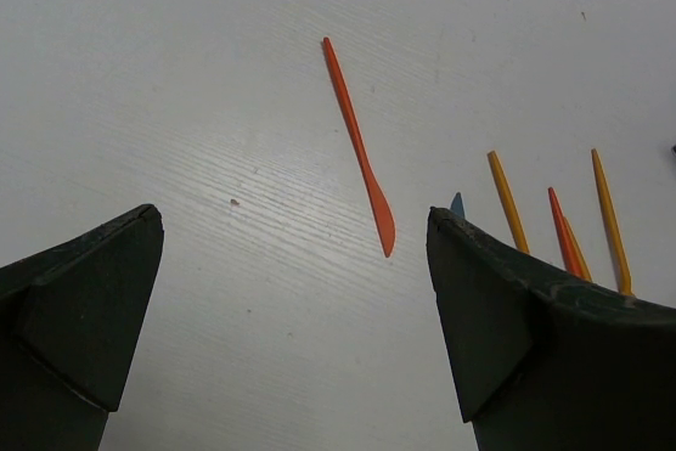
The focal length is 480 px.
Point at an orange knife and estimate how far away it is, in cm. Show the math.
Location: (358, 145)
Opposite edges: (328, 37), (393, 250)
Apparent size = sqrt((393 - 328)^2 + (250 - 37)^2) = 223 px
Actual size: about 18.6 cm
Depth = focal length * actual size / apparent size = 480 * 18.6 / 223 = 40.0 cm
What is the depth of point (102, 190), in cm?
33.9
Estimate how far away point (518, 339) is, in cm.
8.3
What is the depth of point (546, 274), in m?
0.091
